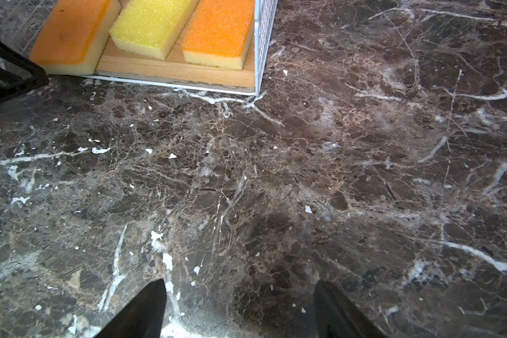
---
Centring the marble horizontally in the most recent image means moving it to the left.
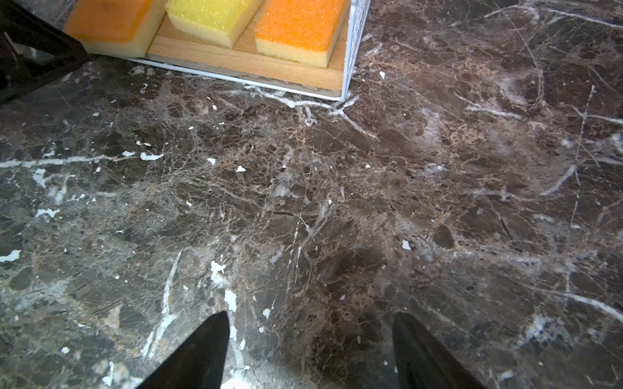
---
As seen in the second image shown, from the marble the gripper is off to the right.
